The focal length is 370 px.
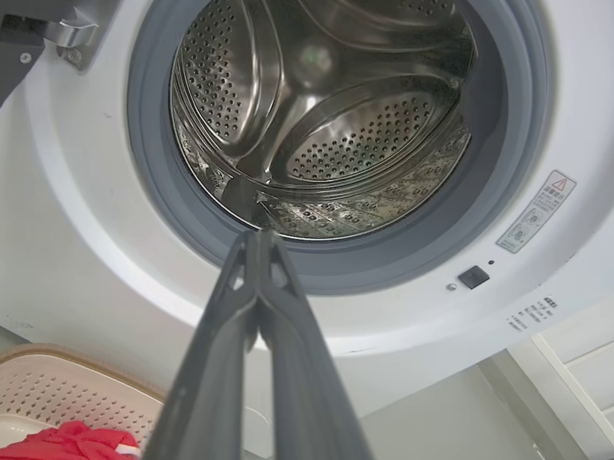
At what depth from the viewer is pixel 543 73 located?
280 millimetres

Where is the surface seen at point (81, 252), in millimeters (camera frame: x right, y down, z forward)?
(-236, 24, 363)

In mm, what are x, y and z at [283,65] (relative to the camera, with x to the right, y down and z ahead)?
(-42, -286, 632)

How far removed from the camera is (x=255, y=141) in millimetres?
720

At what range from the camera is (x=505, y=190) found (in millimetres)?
339

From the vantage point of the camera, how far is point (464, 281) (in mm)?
401

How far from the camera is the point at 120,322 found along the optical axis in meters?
0.423

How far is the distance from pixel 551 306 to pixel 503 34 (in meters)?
0.268

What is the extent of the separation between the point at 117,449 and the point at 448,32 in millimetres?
773

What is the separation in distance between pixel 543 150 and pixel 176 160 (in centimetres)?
33.9

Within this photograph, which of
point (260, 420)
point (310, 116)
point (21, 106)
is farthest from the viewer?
point (310, 116)

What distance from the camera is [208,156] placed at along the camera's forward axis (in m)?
0.712

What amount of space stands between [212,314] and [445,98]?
27.93 inches

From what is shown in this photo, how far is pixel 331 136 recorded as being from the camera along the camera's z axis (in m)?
0.722

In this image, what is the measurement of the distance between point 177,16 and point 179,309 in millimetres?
302

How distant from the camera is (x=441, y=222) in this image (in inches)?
15.06

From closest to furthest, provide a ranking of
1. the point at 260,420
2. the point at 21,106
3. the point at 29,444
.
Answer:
1. the point at 21,106
2. the point at 29,444
3. the point at 260,420

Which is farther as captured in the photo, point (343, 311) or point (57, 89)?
point (343, 311)

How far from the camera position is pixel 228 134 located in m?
0.714

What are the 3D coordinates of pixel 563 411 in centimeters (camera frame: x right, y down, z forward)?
(120.9, 86.0, 185.9)

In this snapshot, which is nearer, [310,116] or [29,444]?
[29,444]

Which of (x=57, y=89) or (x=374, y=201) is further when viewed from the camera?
(x=374, y=201)

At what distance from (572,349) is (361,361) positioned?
1.892 meters
